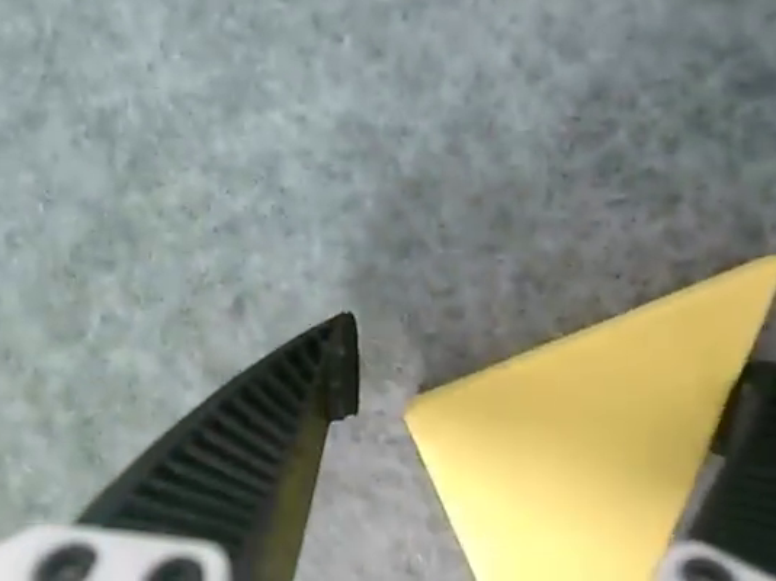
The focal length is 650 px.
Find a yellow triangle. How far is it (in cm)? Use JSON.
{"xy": [564, 451], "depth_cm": 11.2}
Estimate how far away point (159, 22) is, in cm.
13.3
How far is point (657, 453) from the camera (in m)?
0.11
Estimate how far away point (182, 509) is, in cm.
8.1
